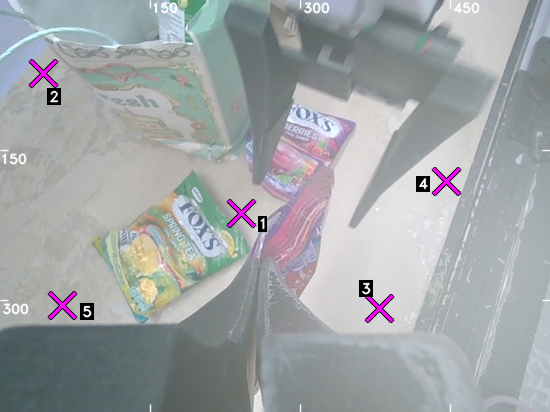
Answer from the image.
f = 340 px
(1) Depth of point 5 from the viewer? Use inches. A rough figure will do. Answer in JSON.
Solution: {"answer_in": 17}
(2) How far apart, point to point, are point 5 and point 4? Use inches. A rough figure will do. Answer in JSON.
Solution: {"answer_in": 21}
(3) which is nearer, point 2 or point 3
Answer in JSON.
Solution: {"answer": "point 3"}
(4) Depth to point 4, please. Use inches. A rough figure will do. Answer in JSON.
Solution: {"answer_in": 18}
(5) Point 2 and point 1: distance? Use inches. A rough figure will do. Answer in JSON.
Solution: {"answer_in": 16}
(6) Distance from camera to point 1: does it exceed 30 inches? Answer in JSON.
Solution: {"answer": false}
